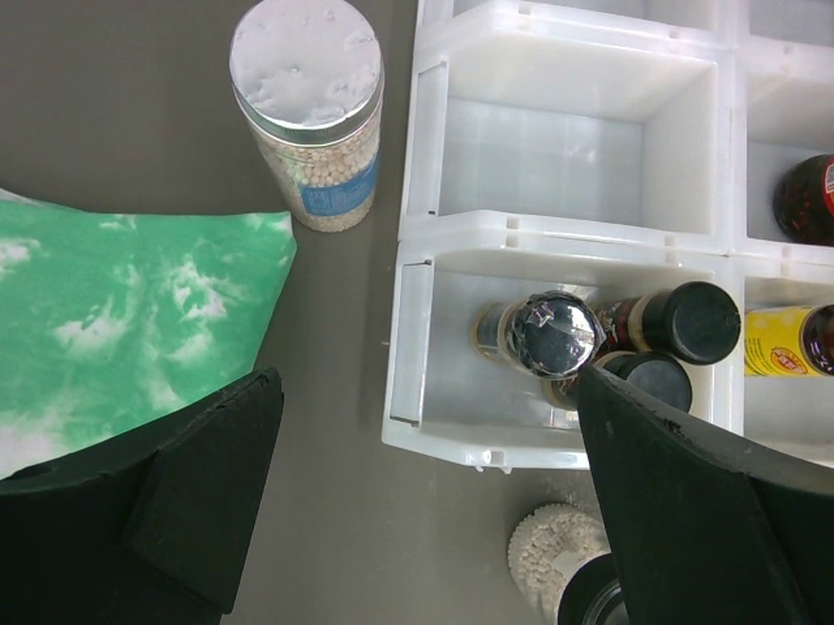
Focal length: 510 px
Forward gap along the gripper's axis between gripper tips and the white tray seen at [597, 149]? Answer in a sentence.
The along-axis distance from the fingertips to the white tray works out to 239 mm.
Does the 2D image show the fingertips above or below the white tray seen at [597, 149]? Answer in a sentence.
In the 2D image, the fingertips are below the white tray seen at [597, 149].
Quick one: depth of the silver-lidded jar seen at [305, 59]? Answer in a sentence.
The silver-lidded jar seen at [305, 59] appears at a camera distance of 187 mm.
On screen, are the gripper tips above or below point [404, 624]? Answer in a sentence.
The gripper tips appear above point [404, 624] in the picture.
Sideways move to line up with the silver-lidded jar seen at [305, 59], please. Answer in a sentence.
Measured left/right from the fingertips, the silver-lidded jar seen at [305, 59] sits 46 mm left.
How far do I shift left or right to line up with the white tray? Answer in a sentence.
Lining my fingers up with the white tray takes a sideways move of 119 mm right.
